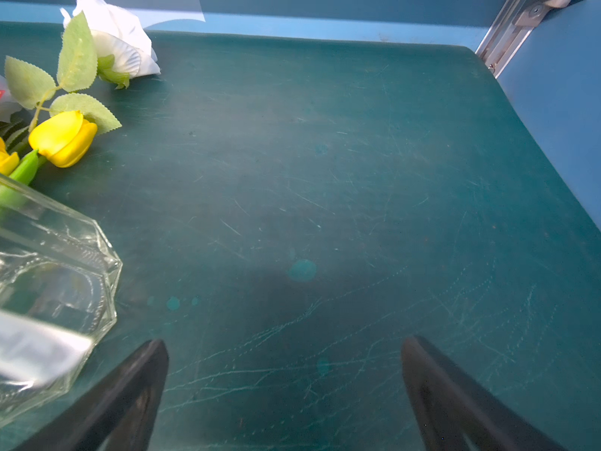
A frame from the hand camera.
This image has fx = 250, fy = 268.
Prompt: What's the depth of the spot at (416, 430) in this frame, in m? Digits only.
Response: 0.145

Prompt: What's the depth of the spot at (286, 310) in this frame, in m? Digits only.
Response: 0.166

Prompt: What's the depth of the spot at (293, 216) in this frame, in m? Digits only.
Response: 0.201

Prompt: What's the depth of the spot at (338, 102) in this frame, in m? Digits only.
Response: 0.281

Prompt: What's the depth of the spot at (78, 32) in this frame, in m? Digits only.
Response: 0.184

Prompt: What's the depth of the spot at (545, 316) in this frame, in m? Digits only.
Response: 0.187

